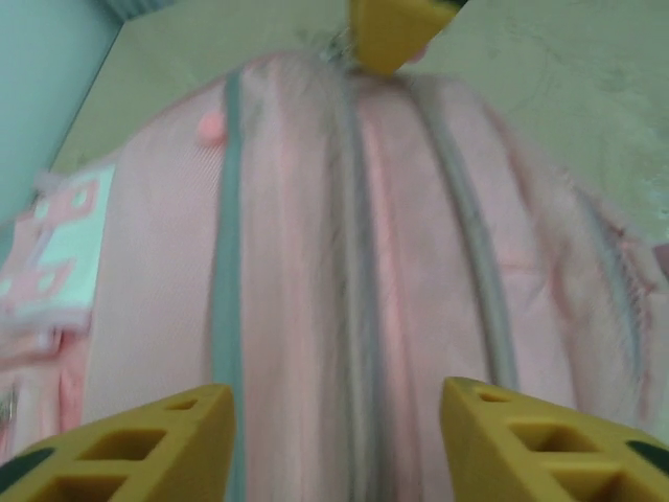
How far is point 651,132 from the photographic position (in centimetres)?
26.3

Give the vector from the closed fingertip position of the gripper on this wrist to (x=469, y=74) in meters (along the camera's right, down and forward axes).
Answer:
(0.114, -0.181, 0.247)

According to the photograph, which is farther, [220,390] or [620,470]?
[220,390]

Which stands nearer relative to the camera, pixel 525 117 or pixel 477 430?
pixel 477 430

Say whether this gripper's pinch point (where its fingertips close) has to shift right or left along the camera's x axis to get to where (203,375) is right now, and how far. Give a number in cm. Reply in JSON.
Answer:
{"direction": "left", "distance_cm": 4.9}

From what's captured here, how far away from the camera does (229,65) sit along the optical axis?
1.537ft

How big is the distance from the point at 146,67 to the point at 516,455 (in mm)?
608

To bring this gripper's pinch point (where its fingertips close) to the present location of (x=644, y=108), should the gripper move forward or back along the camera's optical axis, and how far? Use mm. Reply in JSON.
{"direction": "forward", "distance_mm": 180}

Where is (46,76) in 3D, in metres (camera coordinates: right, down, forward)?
(-0.404, -0.247, 0.576)

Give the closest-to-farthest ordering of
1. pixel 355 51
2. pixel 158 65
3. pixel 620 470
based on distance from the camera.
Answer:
1. pixel 620 470
2. pixel 355 51
3. pixel 158 65

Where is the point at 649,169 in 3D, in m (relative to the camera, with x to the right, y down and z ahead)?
(0.198, -0.050, 0.252)

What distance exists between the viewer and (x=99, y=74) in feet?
1.868

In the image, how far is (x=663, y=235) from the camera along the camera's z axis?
232 millimetres

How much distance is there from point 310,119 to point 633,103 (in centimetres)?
24.6

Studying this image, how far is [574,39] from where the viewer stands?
320mm

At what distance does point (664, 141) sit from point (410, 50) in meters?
0.214

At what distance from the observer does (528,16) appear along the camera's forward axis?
34.9 centimetres

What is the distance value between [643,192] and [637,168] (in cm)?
1.8

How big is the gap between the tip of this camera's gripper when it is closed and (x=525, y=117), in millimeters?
285

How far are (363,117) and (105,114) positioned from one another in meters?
0.465

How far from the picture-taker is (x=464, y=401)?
78mm

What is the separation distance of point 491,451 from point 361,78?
15.2cm

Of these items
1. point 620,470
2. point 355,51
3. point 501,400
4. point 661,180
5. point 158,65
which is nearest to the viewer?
point 620,470

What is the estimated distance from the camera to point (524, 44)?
33.5 cm

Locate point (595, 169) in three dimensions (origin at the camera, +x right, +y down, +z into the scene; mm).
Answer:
(172, -53, 264)

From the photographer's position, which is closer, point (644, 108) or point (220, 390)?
point (220, 390)

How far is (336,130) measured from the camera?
0.552ft
